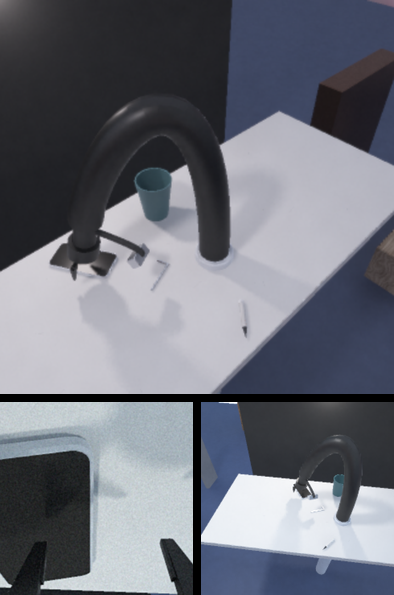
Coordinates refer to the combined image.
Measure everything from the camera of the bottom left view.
For pixel (78, 481) versus pixel (184, 511), closer to the camera is pixel (78, 481).
Of pixel (82, 432) and pixel (186, 497), the one with the larger depth is pixel (186, 497).
The phone near (22, 501) is at a depth of 121 millimetres.
The vector from pixel (192, 439) to the phone near (22, 501) has a length of 85 millimetres.
Pixel (161, 455) has a depth from the camera of 125 millimetres.
The z-distance from the camera to pixel (160, 448) is 121 millimetres.
Pixel (192, 439) appears at a camera distance of 120 millimetres.
